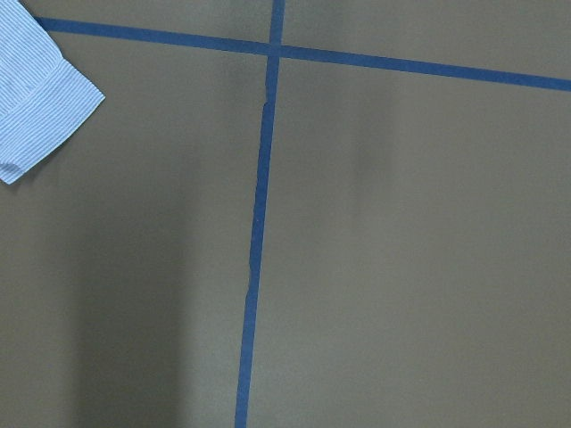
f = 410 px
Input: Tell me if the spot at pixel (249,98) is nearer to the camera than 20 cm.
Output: No
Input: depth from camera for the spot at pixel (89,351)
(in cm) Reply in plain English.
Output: The camera sees the spot at pixel (89,351) at a depth of 33.0 cm.
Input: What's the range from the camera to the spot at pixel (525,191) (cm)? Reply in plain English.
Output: Measured from the camera, the spot at pixel (525,191) is 35.9 cm away.
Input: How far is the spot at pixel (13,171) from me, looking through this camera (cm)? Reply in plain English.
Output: From the lens, the spot at pixel (13,171) is about 31.9 cm away.
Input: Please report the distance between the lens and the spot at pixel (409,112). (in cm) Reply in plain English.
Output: From the viewpoint of this photo, the spot at pixel (409,112) is 35.1 cm away.
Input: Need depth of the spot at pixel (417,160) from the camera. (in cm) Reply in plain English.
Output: In this image, the depth of the spot at pixel (417,160) is roughly 35.1 cm.
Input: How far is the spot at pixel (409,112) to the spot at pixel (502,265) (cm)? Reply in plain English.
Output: A straight line from the spot at pixel (409,112) to the spot at pixel (502,265) would be 15.5 cm long.
